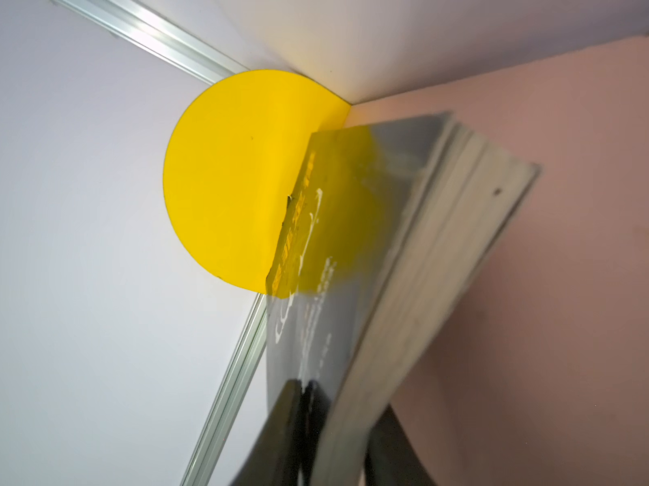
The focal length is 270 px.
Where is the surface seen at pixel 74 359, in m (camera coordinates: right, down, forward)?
(-0.311, 0.135, 0.352)

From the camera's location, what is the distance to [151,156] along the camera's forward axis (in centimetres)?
31.5

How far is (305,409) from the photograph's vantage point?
0.083m

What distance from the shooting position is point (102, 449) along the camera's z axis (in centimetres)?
39.7

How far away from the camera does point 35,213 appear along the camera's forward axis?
0.978ft

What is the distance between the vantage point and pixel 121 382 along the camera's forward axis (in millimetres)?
378

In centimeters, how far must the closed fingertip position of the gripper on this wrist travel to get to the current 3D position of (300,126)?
22.0

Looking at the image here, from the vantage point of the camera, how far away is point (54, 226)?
306 mm

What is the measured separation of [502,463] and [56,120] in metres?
0.423

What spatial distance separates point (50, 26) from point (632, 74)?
421 mm

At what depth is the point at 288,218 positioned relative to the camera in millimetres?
261

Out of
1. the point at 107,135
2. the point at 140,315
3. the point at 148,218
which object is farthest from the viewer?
the point at 140,315

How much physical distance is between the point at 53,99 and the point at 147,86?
86mm

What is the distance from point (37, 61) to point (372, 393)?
40.2 centimetres

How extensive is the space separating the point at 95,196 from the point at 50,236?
6.3 centimetres

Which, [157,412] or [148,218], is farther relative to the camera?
[157,412]

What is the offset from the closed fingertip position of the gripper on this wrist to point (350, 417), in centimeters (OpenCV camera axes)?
(0.5, -1.0, -3.2)

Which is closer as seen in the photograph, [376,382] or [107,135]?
[376,382]

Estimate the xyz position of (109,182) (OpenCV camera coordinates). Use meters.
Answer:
(-0.241, -0.065, 0.310)

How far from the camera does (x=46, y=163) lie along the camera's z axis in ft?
0.947

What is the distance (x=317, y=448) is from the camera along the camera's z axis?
0.068 meters

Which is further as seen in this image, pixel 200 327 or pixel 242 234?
pixel 200 327

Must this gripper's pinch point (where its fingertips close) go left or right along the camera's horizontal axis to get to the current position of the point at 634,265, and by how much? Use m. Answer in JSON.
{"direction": "right", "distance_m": 0.077}

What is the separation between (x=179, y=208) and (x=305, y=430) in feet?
0.730

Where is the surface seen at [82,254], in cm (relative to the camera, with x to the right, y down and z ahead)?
(-28.0, 1.2, 32.2)

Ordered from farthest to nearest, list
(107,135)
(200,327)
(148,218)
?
(200,327)
(148,218)
(107,135)

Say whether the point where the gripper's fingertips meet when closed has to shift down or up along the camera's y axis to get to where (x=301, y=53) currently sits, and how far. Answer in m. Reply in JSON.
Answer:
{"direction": "up", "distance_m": 0.179}
